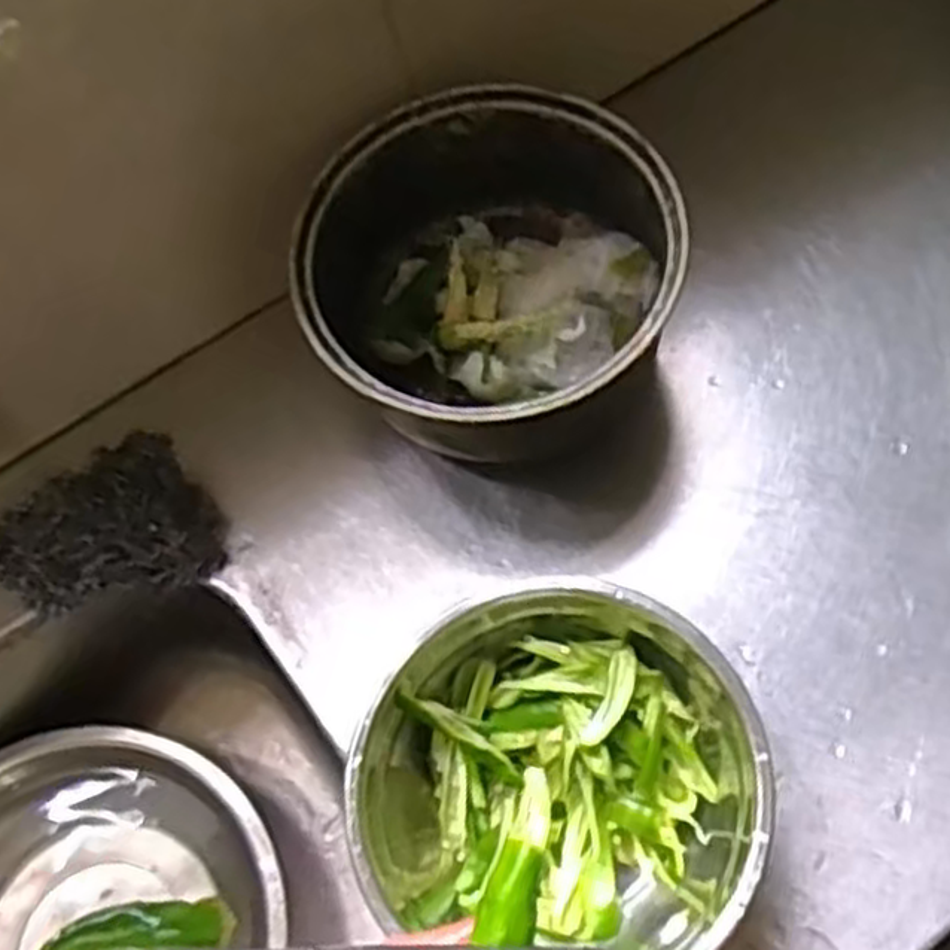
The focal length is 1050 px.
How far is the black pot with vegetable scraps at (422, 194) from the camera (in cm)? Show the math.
Edges: (288, 272), (687, 272)
Physical size ≈ 23.6 cm
Size in the image = 687 - 288 = 399 px
Distance = focal length * physical size / size in the image = 1050 * 23.6 / 399 = 62.1 cm
